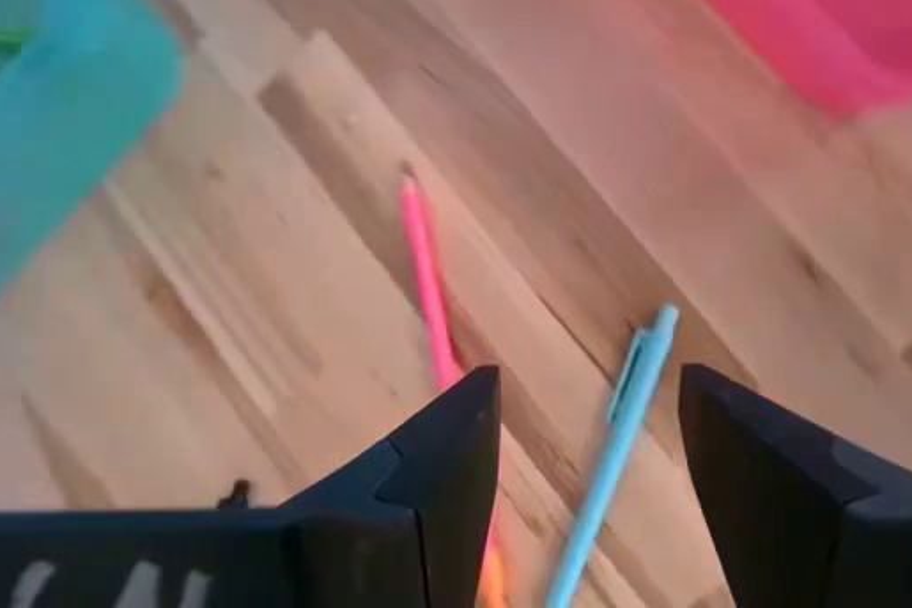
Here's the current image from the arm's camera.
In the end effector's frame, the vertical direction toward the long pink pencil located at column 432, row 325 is down.
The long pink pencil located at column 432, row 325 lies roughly 134 mm from the fingertips.
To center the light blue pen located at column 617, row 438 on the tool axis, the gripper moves 18 mm right and 74 mm down.
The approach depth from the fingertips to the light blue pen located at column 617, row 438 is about 89 mm.
